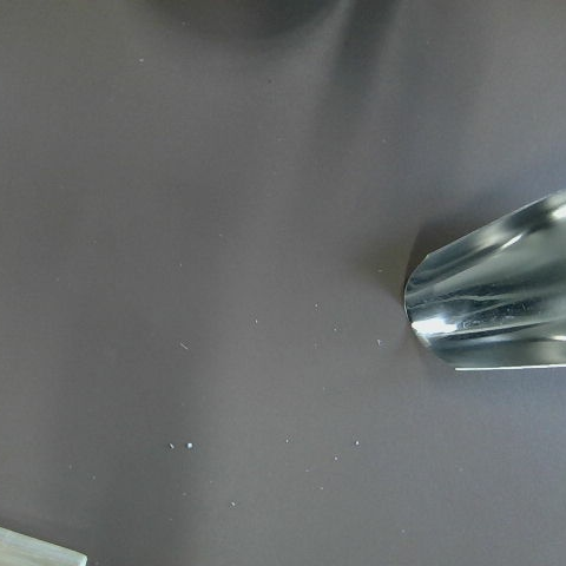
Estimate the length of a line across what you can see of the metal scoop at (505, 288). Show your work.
True span ≈ 9.0 cm
Endpoints: (505, 215), (505, 369)
Span in pixels = 369 − 215 = 154 px
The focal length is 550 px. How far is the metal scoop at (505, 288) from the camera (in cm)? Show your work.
Distance from the camera = focal length × true span ÷ span in pixels = 550 × 9.0 ÷ 154 = 32.1 cm
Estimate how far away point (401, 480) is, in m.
0.334
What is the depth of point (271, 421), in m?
0.335
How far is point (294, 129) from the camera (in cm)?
33.0
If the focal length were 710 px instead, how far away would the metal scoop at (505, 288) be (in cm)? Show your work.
Distance from the camera = focal length × true span ÷ span in pixels = 710 × 9.0 ÷ 154 = 41.5 cm
